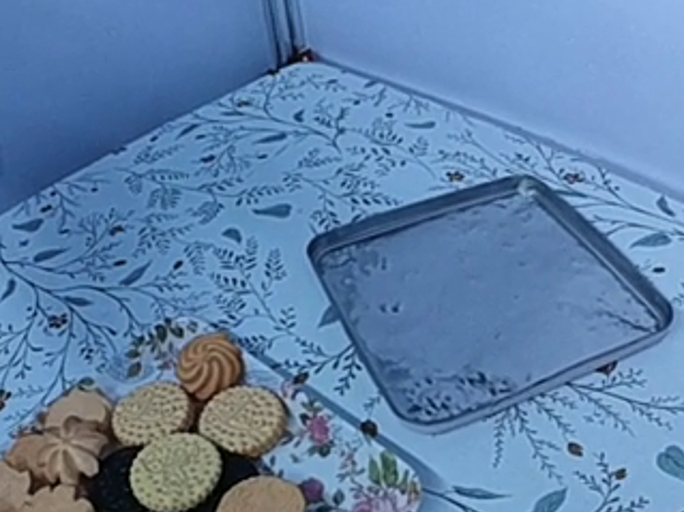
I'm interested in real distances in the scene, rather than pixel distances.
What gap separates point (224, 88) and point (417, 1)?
264mm

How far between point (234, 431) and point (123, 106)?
48.2 cm

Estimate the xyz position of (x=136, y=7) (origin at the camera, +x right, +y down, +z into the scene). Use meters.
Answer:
(-0.213, -0.259, 0.711)

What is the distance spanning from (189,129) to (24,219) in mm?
182

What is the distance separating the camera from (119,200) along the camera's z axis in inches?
24.02

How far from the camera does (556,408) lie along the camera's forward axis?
0.378 metres

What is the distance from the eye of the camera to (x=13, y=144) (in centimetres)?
68.0

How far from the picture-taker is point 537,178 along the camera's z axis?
0.529 m

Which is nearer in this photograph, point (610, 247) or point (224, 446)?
point (224, 446)

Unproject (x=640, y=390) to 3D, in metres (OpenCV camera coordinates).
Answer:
(0.166, 0.074, 0.380)

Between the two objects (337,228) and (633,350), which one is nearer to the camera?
(633,350)

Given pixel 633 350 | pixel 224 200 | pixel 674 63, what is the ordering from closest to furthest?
1. pixel 633 350
2. pixel 674 63
3. pixel 224 200

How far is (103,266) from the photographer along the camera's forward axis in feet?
1.764

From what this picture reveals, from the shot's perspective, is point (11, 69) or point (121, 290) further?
point (11, 69)

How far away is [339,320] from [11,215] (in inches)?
13.92

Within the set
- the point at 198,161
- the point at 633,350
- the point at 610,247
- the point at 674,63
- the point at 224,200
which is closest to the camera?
the point at 633,350

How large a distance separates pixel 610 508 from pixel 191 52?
2.110 feet

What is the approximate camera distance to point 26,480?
1.163 ft

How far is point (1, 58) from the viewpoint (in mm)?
635

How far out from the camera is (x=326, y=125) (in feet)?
2.184

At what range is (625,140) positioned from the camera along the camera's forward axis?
1.842 ft

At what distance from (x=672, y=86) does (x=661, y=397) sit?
25.6 cm

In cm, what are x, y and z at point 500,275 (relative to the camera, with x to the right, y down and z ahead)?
(10.3, 1.2, 46.7)
